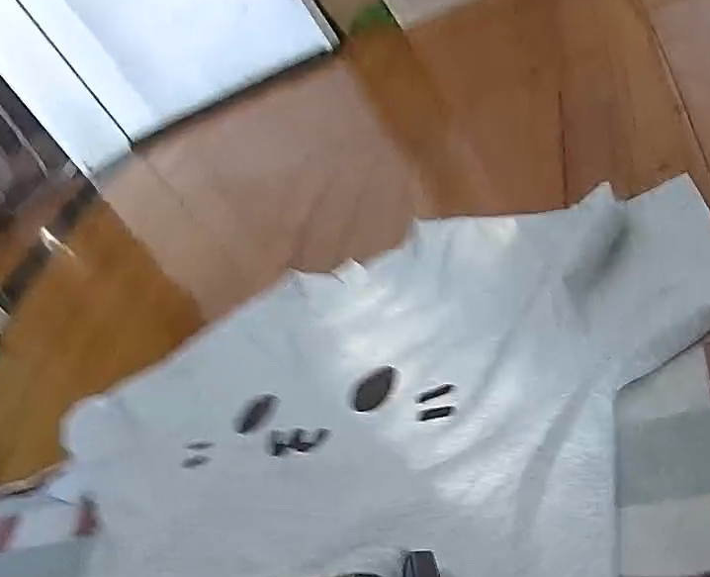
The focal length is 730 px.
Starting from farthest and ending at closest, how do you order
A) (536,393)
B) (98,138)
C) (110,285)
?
(98,138) > (110,285) > (536,393)

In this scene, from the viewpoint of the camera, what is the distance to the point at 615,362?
47.1cm

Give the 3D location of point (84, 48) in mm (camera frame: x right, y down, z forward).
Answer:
(-722, -663, 1836)

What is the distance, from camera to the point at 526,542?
15.55 inches

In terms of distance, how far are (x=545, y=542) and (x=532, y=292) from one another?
0.228 metres

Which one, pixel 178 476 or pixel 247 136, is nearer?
pixel 178 476

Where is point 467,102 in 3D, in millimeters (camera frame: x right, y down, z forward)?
(146, -251, 963)

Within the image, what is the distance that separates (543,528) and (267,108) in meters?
1.274

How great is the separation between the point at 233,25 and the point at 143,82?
35.3 cm

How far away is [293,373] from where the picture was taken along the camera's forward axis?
0.639 meters

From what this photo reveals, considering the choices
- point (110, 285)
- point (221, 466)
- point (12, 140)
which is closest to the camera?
point (221, 466)

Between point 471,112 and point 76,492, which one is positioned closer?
point 76,492

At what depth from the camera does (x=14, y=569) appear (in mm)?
695

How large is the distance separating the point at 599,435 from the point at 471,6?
3.603 feet

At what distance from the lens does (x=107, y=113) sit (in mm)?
1989

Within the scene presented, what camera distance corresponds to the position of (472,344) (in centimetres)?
55.8

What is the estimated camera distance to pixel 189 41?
171.2 centimetres

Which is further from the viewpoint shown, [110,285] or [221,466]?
[110,285]

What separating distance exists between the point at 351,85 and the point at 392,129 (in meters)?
0.320

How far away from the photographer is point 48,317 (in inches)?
52.06

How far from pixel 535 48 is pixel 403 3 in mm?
531

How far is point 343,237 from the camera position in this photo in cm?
84.5

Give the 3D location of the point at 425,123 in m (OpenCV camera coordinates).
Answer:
(0.093, -0.224, 0.981)
